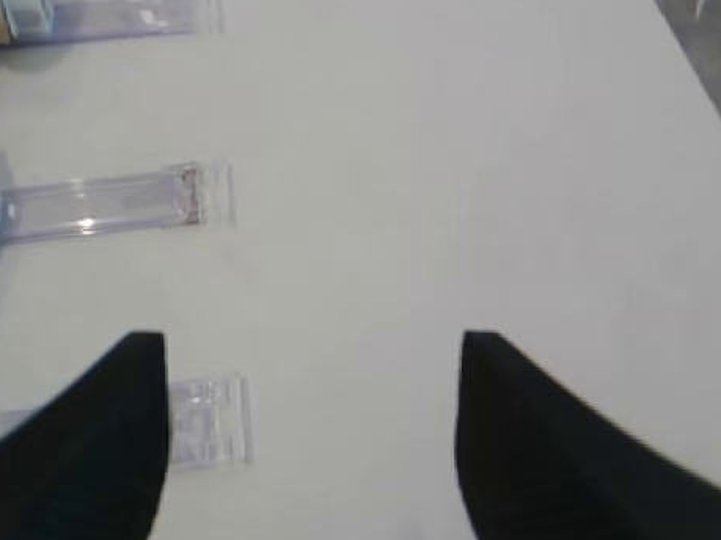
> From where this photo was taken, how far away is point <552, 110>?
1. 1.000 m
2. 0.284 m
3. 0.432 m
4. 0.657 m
3
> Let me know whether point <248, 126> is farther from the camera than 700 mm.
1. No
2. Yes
1
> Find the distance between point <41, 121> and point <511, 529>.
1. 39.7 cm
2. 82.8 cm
1
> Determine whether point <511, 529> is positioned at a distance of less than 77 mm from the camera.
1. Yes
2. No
2
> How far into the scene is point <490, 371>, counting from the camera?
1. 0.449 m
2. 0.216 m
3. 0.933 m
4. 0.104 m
4
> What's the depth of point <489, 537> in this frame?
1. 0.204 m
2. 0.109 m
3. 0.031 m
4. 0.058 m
2
